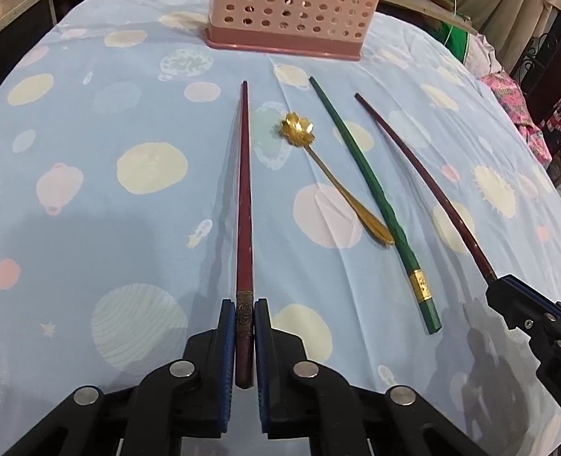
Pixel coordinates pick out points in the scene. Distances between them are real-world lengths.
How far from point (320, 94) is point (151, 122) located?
146mm

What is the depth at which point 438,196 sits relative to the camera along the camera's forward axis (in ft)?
0.676

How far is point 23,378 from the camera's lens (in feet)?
0.336

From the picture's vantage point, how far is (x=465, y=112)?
0.323 m

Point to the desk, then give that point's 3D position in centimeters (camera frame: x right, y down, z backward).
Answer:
(80,212), at (-11.7, -0.9, -15.8)

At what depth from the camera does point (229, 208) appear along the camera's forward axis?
18.1 cm

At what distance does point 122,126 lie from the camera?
19.9 cm

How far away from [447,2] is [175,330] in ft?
3.637

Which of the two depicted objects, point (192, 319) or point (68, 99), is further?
point (68, 99)

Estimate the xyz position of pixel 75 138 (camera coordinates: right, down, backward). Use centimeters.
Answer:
(-14.6, -6.6, -18.6)

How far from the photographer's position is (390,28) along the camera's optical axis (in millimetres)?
456

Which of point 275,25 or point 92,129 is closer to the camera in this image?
point 92,129

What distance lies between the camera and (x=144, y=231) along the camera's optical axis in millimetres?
162

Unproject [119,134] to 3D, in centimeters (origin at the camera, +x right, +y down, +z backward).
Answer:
(-11.3, -6.7, -19.5)

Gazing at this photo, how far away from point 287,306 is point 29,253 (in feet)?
0.490

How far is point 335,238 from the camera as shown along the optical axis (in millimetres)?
185

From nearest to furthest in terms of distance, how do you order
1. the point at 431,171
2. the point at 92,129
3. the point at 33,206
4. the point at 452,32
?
the point at 33,206 → the point at 92,129 → the point at 431,171 → the point at 452,32

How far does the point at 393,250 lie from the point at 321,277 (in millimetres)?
54
